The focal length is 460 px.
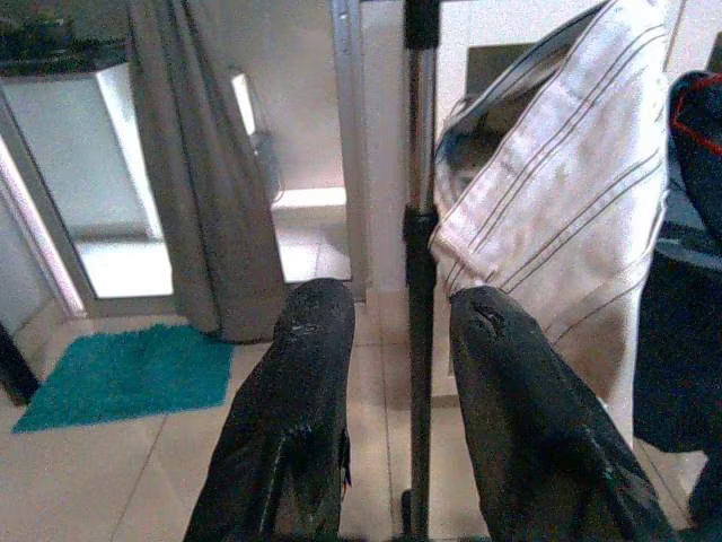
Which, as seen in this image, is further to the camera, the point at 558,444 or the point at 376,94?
the point at 376,94

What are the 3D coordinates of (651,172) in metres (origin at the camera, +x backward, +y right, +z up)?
(-0.255, 0.160, 0.055)

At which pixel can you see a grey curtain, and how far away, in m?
(203,169), 1.012 m

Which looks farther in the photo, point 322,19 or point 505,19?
point 322,19

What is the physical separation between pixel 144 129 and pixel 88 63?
217 mm

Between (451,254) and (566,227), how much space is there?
0.272 feet

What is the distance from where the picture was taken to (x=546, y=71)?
0.313m

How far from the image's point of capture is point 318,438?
6.1cm

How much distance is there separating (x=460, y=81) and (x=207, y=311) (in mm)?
849

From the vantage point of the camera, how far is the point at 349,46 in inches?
40.10

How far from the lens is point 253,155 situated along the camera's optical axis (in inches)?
39.96

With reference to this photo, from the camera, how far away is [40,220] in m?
1.186

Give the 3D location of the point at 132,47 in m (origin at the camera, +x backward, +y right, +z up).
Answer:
(-0.903, -0.456, 0.439)

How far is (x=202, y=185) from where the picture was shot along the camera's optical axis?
40.70 inches

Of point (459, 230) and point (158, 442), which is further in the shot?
point (158, 442)

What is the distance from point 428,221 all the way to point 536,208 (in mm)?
85

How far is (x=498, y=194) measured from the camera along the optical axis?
31.2 centimetres

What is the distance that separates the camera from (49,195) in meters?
1.162
